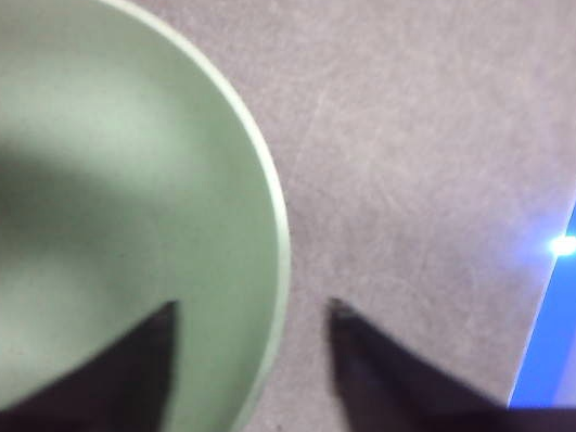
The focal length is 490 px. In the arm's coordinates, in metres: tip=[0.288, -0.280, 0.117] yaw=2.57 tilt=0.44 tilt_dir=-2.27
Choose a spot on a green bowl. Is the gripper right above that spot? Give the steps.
Green bowl: at (89, 182)
Spot straight below the gripper: (247, 304)
Gap right in the image ≈ -0.067 m
Gap up in the image ≈ 0.049 m
Image right, in the arm's axes = (cos(yaw), sin(yaw)) = (cos(2.57), sin(2.57)) = (-0.841, 0.541)
Image up, in the arm's axes = (-sin(yaw), cos(yaw)) = (-0.541, -0.841)
Move = gap right × image right + gap up × image up = -0.067 × (-0.841, 0.541) + 0.049 × (-0.541, -0.841) = (0.030, -0.077) m
New position = tip + move = (0.288, -0.280) + (0.030, -0.077) = (0.318, -0.357) m
Length of the move = √(0.030² + (-0.077)²) = 0.083 m
Lined up (within 0.02 m)? 0.083 ≥ 0.02, so no
